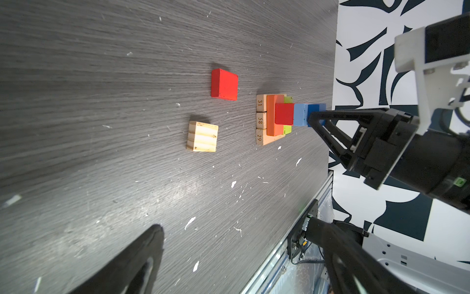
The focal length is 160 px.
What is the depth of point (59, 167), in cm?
10.9
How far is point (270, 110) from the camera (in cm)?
25.3
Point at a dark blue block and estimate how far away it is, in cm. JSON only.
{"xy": [314, 107], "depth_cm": 22.1}
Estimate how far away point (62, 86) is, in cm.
10.6
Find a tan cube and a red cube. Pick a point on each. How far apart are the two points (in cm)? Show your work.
Tan cube: pixel (203, 132), depth ≈ 17.5 cm
Red cube: pixel (224, 89), depth ≈ 18.9 cm
Gap in the image plane ≈ 5.1 cm
Depth gap = 18.9 - 17.5 = 1.4 cm
Total distance = √(gap in the image plane² + depth gap²) = √(5.1² + 1.4²) = 5.3 cm
